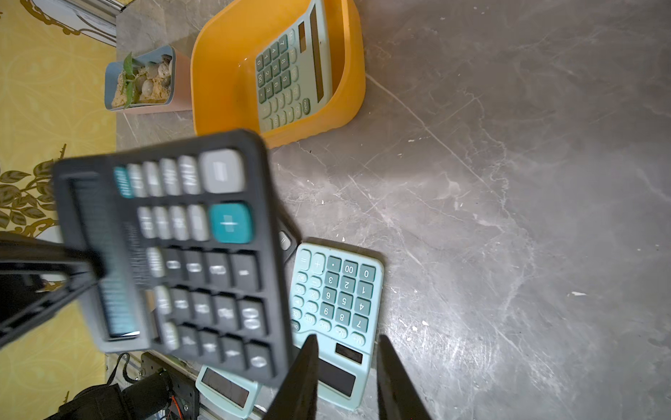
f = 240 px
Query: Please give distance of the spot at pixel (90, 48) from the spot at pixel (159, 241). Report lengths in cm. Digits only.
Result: 80.4
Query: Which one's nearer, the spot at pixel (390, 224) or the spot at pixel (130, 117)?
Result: spot at pixel (390, 224)
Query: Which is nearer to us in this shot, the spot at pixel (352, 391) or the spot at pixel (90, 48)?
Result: spot at pixel (352, 391)
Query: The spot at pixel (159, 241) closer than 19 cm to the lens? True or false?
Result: True.
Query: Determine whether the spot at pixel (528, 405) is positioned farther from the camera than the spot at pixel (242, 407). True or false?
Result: False.
